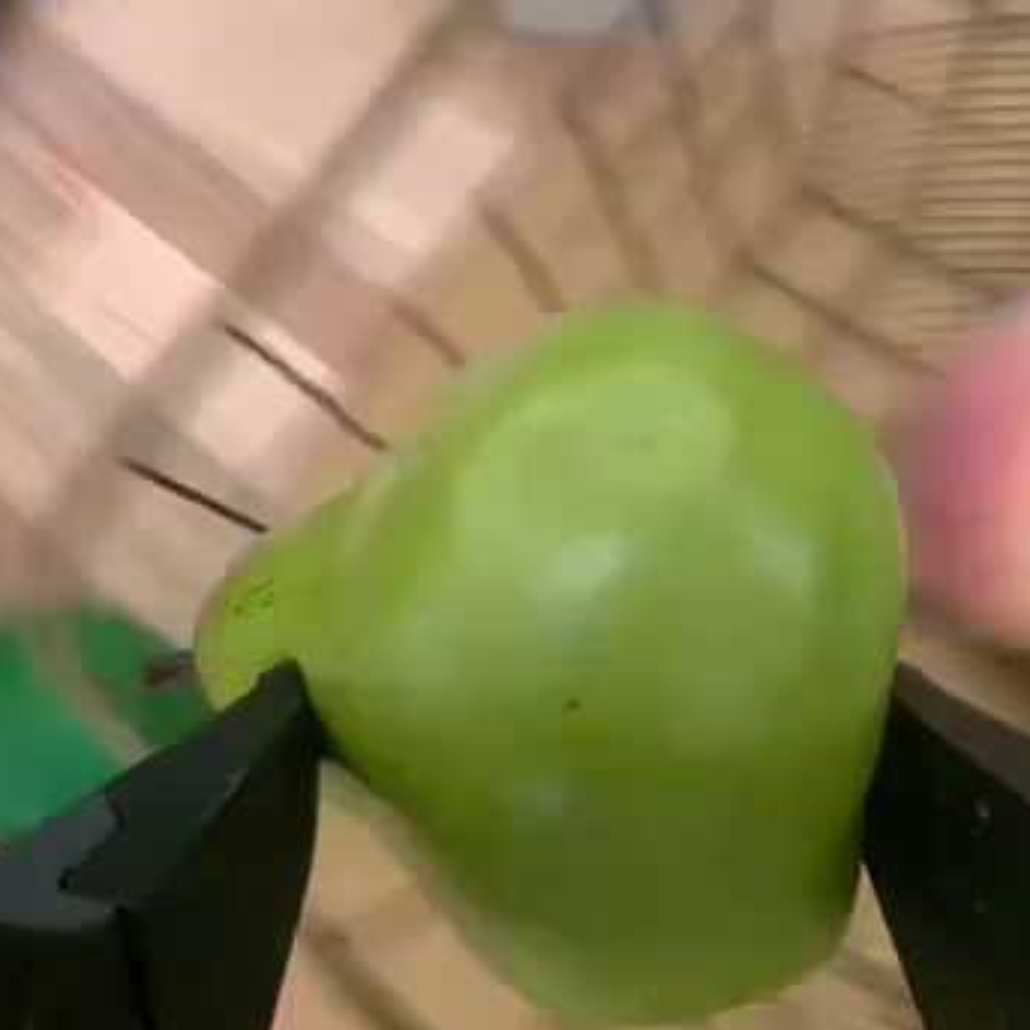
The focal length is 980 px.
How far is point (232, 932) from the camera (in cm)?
7.6
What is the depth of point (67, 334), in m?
0.334
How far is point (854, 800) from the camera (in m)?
0.089
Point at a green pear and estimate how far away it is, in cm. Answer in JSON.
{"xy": [602, 662], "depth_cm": 7.9}
